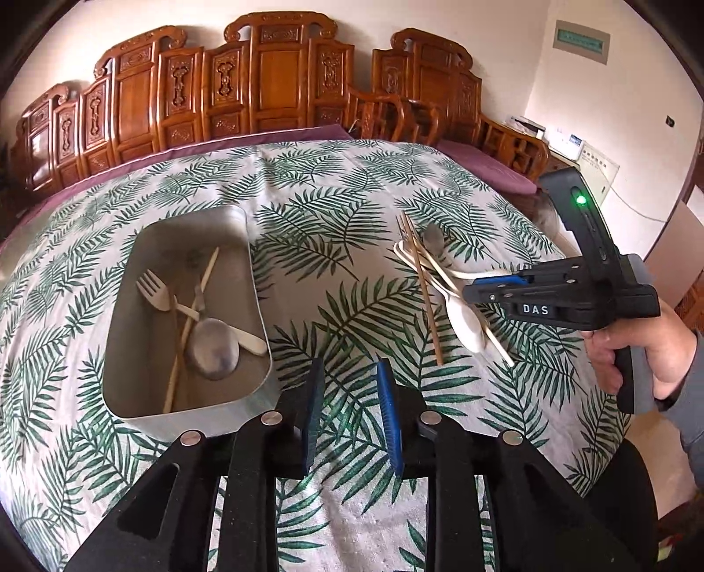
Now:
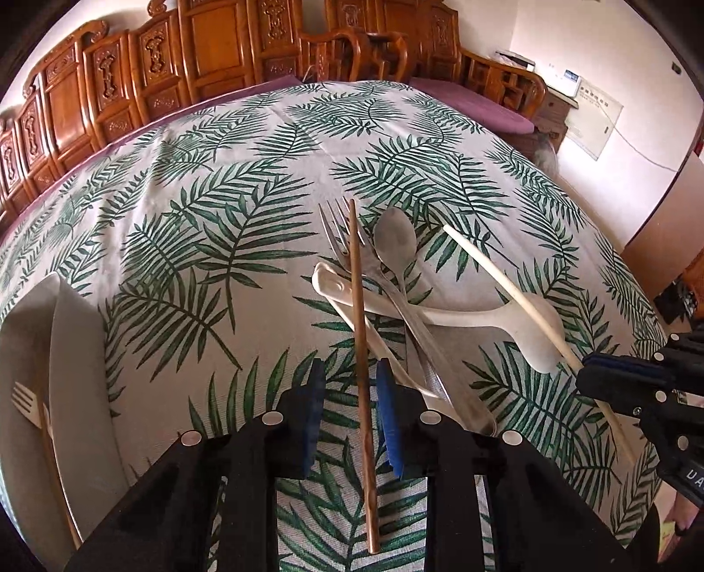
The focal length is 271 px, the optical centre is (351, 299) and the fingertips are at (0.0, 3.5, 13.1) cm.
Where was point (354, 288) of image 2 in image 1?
[415, 257]
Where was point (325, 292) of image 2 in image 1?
[403, 253]
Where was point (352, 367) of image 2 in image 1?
[416, 287]
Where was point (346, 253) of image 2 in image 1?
[409, 241]
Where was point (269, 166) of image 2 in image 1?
[355, 193]
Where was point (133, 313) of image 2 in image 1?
[277, 249]
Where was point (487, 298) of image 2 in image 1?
[481, 272]
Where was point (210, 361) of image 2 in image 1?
[339, 276]
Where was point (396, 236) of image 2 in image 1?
[434, 236]
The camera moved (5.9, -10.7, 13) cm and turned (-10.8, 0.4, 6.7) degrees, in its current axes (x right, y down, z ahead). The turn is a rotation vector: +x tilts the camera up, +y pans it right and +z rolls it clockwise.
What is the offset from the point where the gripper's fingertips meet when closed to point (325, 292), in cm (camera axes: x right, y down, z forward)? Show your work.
Match in image 1: (403, 253)
Lens distortion: small
With the camera's turn undone = (403, 253) rotated by (10.8, -0.4, -6.7) degrees = (395, 192)
Parallax in y = 192 - 292 = -100 px
Pixels from centre = 192 - 299 = -107 px
Depth = (focal length × move down - pixels from centre × move ahead) / parallax = (271 × (-10.7) - (-107) × 13) / (-100) = (-2899.7 - (-1391)) / (-100) = -1508.7 / (-100) = 15.1 cm
Right of the camera = (x - centre x) × depth / focal length = (325 - 351) × 15.1 / 271 = -1.4 cm
Down from the camera = (y - centre y) × depth / focal length = (292 - 299) × 15.1 / 271 = -0.4 cm
From the fingertips = (right, down, depth) - fingertips = (-1.4, -0.4, 15.1) - (0.0, 3.5, 13.1) = (-1.4, -3.9, 2.0) cm
Between the fingers? no
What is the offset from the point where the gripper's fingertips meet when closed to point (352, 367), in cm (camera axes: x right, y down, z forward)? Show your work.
Match in image 1: (416, 287)
Lens distortion: small
With the camera's turn undone = (416, 287) rotated by (10.8, -0.4, -6.7) degrees = (411, 227)
Parallax in y = 227 - 367 = -140 px
Pixels from centre = 227 - 299 = -72 px
Depth = (focal length × move down - pixels from centre × move ahead) / parallax = (271 × (-10.7) - (-72) × 13) / (-140) = (-2899.7 - (-936)) / (-140) = -1963.7 / (-140) = 14.0 cm
Right of the camera = (x - centre x) × depth / focal length = (352 - 351) × 14.0 / 271 = 0.1 cm
Down from the camera = (y - centre y) × depth / focal length = (367 - 299) × 14.0 / 271 = 3.5 cm
From the fingertips = (right, down, depth) - fingertips = (0.1, 3.5, 14.0) - (0.0, 3.5, 13.1) = (0.1, 0.0, 0.9) cm
Between the fingers? maybe
